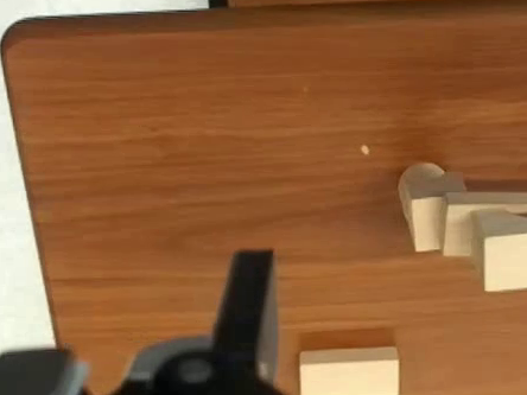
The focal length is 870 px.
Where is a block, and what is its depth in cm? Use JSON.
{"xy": [349, 375], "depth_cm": 55.6}
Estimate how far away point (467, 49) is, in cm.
48.7
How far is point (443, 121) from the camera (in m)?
0.507
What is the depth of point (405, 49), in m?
0.485
